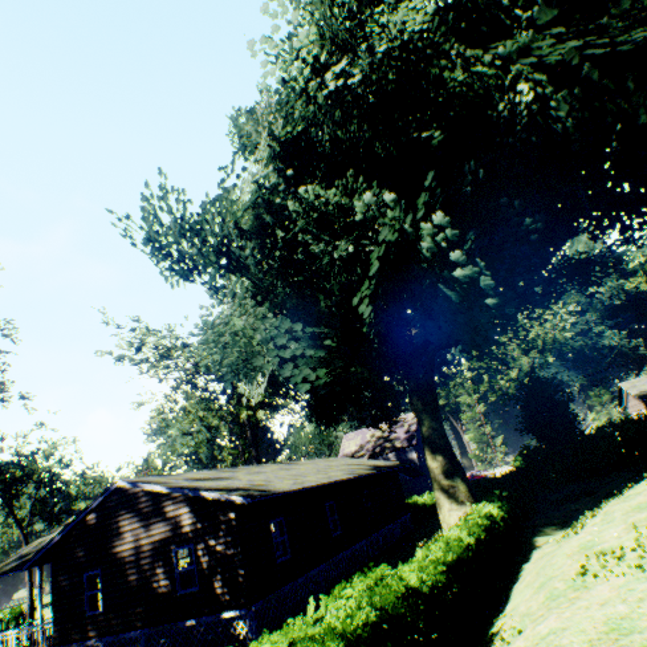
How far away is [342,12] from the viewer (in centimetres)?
1326

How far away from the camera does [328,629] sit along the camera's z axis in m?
5.87

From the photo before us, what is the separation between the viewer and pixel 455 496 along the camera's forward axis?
20.1m

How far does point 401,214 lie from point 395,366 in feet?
20.4

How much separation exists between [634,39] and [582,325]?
74526 mm

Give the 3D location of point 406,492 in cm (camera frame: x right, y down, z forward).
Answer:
(916, 1856, 4556)

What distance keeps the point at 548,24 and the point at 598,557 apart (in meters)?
17.7

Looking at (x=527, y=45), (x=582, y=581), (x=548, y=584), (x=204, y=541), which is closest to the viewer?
(x=582, y=581)

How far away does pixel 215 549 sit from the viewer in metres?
15.7

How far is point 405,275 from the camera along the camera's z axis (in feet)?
46.7

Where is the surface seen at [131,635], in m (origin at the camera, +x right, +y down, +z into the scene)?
(-7.36, 12.08, 16.51)

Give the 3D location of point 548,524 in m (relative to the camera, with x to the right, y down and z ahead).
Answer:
(9.92, 8.86, 17.94)

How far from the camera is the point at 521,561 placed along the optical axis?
1400 cm

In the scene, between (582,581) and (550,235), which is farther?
(550,235)

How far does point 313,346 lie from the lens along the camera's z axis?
20.3 metres

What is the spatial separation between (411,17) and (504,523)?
763 inches

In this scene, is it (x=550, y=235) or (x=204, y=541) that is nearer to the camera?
(x=204, y=541)

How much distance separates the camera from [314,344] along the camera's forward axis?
2049 cm

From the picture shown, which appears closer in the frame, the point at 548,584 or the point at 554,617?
the point at 554,617

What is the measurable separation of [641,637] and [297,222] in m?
13.3

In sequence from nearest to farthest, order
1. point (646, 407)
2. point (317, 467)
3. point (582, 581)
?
point (582, 581) < point (317, 467) < point (646, 407)

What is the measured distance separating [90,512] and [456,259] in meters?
18.4

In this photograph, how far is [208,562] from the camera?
51.3 ft
